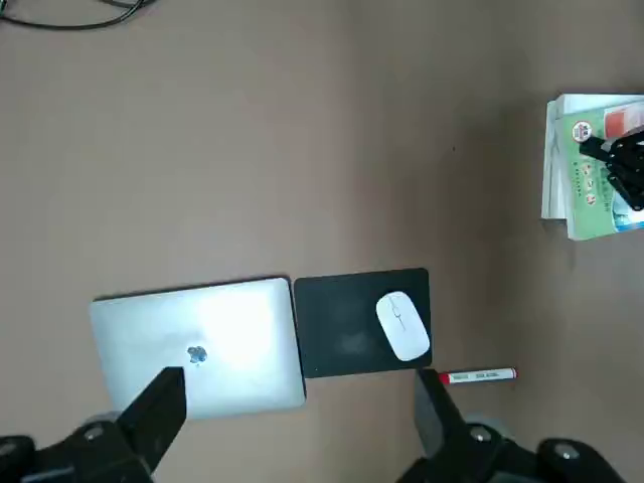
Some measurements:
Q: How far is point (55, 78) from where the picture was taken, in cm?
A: 54.7 cm.
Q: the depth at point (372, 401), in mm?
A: 631 mm.
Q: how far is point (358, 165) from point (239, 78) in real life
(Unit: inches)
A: 8.3 in.
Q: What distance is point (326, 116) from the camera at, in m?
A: 0.565 m.
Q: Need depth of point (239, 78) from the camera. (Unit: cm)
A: 55.4 cm.
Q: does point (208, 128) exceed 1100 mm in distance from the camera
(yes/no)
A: No.
